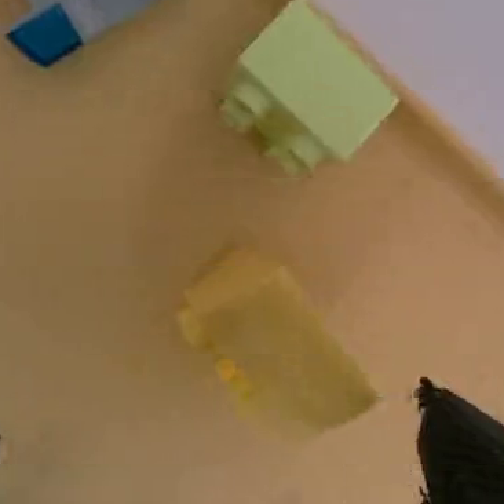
- Set the gripper width for the pale green block near column 311, row 73: how wide is it? Use centimeters.
- approx. 1.9 cm
- How long is the pale green block near column 311, row 73 physically? Use centimeters.
- approx. 3.2 cm
- Let me know the depth of the pale green block near column 311, row 73. Use centimeters.
- approx. 11.5 cm
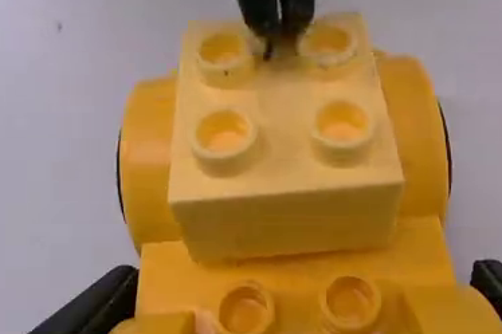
- Set the gripper width for the pale yellow block near column 286, row 168: how wide is it? Use centimeters.
- approx. 3.2 cm
- Let me know the depth of the pale yellow block near column 286, row 168. Use centimeters.
- approx. 7.4 cm
